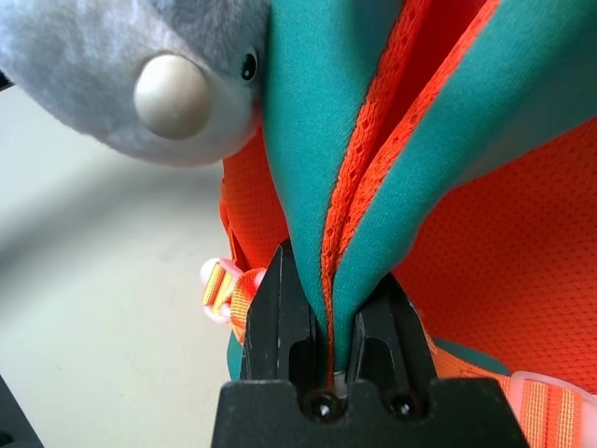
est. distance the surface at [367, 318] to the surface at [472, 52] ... 5.9 centimeters
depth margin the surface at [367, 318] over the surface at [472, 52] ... 2.4 centimeters
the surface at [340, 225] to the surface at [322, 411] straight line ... 3.9 centimeters
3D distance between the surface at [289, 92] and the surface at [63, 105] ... 5.5 centimeters
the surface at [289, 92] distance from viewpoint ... 8.3 centimeters
